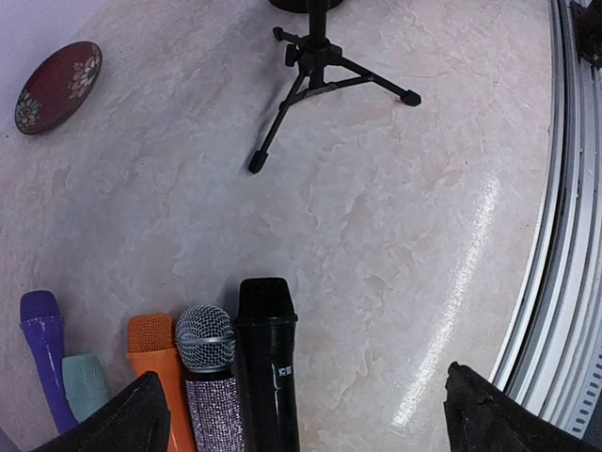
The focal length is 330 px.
Operator: Checking alignment with the black microphone at column 266, row 319: does the arm go left or right?
a. left b. right
Robot: a
Operator: How far past the fingertips, in the pointing direction, is the short tripod?
a. 1.7 inches b. 9.5 inches c. 5.4 inches d. 3.1 inches
Robot: b
Operator: Where do I need to move, side to side and up and down, to be pointing at the short tripod?
a. 0.4 inches right and 4.3 inches up b. 0.4 inches right and 4.3 inches down
Robot: a
Operator: I need the approach-axis distance from the fingertips to the black microphone at column 266, row 319.
a. 4.6 inches b. 2.4 inches
Robot: a
